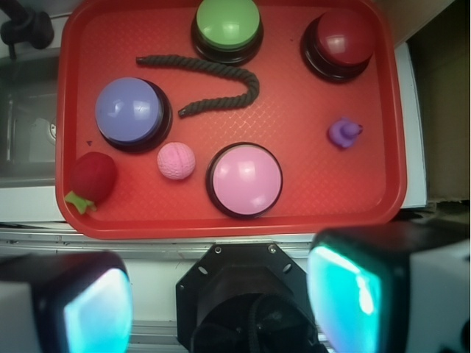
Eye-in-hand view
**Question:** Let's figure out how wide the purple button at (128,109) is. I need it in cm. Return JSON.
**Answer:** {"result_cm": 7.4}

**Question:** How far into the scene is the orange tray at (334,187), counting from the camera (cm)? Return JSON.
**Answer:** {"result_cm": 29.2}

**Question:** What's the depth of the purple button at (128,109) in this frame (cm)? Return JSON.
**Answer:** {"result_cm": 25.8}

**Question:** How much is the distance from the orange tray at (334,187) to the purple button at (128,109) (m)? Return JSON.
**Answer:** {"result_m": 0.254}

